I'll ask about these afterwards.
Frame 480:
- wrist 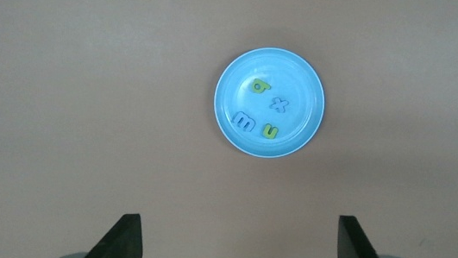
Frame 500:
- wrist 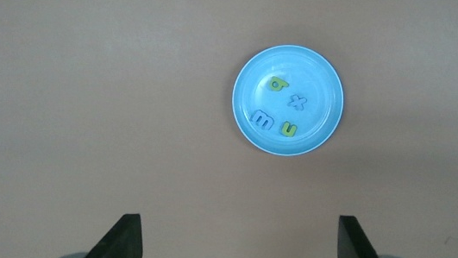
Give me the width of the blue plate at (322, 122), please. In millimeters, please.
The estimated width of the blue plate at (322, 122) is 200 mm.
